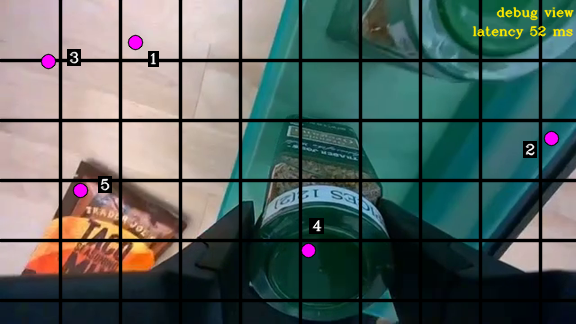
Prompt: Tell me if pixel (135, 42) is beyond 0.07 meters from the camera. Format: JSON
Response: {"answer": true}

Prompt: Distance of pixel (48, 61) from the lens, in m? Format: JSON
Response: {"answer_m": 0.166}

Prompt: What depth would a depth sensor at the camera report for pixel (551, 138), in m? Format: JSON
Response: {"answer_m": 0.130}

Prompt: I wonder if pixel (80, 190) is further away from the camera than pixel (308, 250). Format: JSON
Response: {"answer": true}

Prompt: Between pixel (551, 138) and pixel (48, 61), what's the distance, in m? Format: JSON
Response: {"answer_m": 0.265}

